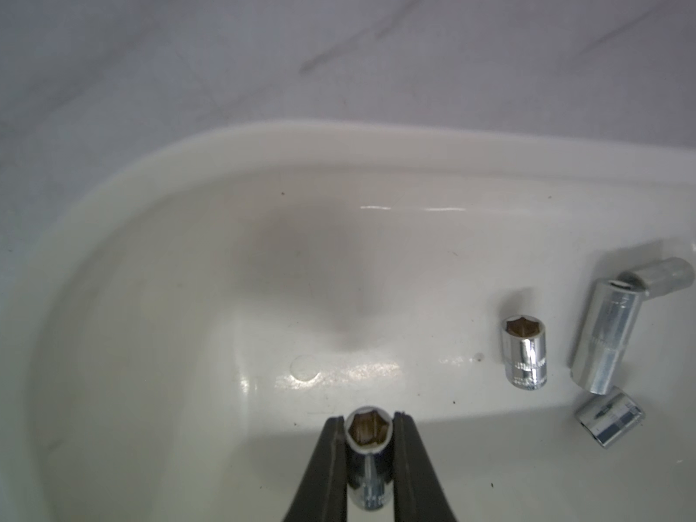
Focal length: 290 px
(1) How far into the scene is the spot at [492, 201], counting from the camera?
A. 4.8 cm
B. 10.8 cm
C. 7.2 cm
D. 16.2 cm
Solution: B
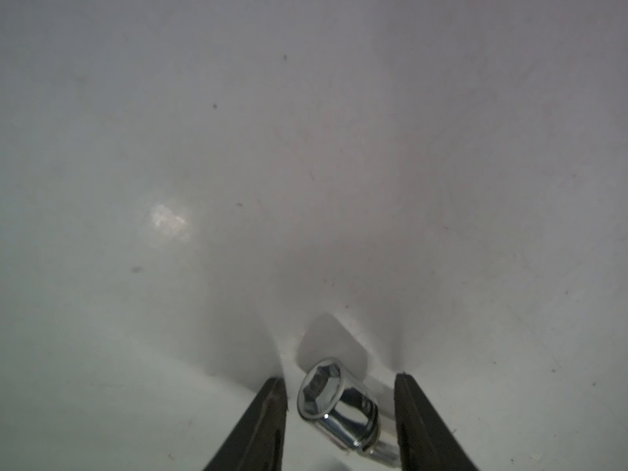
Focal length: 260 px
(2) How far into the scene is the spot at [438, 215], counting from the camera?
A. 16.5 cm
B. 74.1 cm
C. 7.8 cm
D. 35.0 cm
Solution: C
